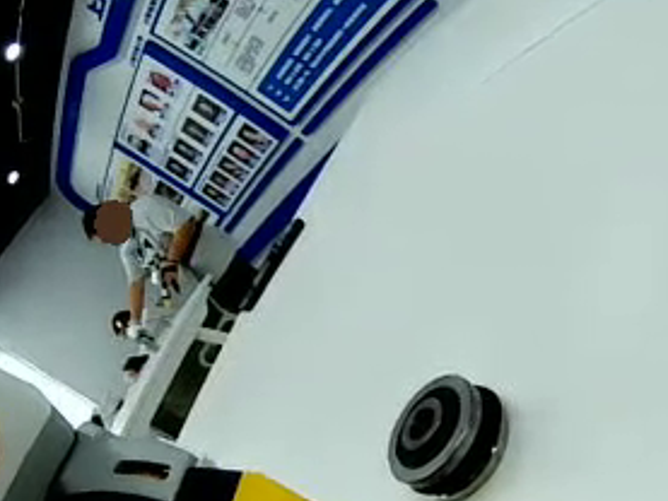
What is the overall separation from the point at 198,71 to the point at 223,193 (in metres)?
1.07

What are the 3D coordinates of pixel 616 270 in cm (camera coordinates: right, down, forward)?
(9.7, 0.3, 15.9)

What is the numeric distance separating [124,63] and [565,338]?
3449mm

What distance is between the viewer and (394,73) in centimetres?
107.1

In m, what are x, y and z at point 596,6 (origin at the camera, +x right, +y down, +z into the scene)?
(0.202, -0.211, 0.342)

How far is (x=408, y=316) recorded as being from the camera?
27.4 centimetres

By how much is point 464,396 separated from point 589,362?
0.140 ft

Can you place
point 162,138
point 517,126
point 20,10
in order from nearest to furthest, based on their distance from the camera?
1. point 517,126
2. point 20,10
3. point 162,138

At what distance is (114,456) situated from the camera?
16.7 centimetres

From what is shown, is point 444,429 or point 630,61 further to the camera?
point 630,61

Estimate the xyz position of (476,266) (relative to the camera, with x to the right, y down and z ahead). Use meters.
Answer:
(0.070, 0.006, 0.246)

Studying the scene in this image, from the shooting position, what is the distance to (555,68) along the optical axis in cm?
32.5

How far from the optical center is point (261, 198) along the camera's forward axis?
3613 mm

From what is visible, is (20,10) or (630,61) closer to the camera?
(630,61)

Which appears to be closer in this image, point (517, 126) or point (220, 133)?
point (517, 126)

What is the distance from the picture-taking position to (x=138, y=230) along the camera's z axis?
2406 mm

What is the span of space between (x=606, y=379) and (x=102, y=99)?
3826mm

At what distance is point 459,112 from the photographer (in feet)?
1.48

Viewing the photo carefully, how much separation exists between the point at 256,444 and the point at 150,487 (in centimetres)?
21.1

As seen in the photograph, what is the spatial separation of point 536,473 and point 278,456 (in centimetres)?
20.7

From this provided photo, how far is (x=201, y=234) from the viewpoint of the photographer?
8.350 feet

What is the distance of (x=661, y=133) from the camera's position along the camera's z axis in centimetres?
18.1

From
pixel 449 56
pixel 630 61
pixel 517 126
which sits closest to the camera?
pixel 630 61
